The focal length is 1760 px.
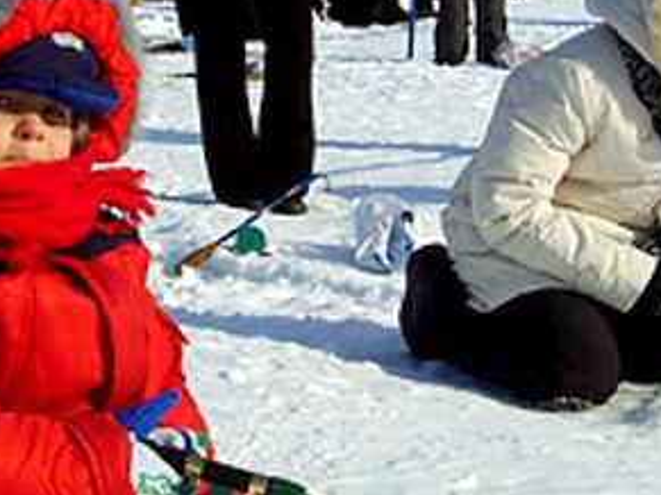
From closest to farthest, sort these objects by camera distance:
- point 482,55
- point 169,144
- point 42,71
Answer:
point 42,71
point 169,144
point 482,55

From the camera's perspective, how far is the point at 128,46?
85.3 inches

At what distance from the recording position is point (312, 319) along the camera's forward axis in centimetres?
432

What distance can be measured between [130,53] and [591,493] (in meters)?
1.22

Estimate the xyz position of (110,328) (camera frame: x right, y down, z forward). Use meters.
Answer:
(-0.25, 0.09, 2.07)

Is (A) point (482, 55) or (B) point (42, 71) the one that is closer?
(B) point (42, 71)

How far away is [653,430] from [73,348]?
1746 mm

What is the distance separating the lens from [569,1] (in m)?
17.9

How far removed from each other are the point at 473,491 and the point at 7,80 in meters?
1.28

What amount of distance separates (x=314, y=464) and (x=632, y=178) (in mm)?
1050

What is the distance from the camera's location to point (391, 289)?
4.63 metres

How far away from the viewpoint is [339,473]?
3.09 metres

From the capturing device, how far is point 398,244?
481 centimetres

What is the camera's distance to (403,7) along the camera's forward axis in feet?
49.1

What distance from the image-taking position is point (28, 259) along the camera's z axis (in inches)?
79.6

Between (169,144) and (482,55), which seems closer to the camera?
(169,144)

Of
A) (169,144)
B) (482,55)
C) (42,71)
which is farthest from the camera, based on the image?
(482,55)

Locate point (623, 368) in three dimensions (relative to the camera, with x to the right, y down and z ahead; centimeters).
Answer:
(65, 27, 385)

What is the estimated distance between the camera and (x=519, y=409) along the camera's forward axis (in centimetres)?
363

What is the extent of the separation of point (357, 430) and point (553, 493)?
0.52 meters

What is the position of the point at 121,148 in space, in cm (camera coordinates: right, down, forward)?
(-25, -12, 221)

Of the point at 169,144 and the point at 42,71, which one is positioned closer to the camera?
the point at 42,71

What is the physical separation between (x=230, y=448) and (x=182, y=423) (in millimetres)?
1041
